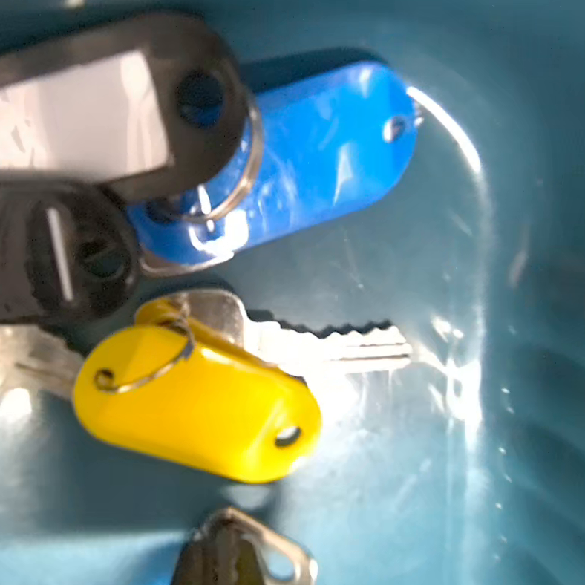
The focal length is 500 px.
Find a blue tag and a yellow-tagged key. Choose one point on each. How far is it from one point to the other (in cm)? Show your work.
Blue tag: pixel (339, 122), depth ≈ 7.6 cm
Yellow-tagged key: pixel (206, 409), depth ≈ 8.7 cm
Offset in the image plane ≈ 4.8 cm
Depth offset = 8.7 - 7.6 = 1.1 cm
Total distance = √(offset in the image plane² + depth offset²) = √(4.8² + 1.1²) = 4.9 cm
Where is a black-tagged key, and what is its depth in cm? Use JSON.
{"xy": [82, 109], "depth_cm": 6.6}
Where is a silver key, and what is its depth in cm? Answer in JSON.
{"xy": [304, 353], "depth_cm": 9.4}
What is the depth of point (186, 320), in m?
0.09
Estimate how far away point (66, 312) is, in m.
0.08
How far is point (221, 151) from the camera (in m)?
0.07
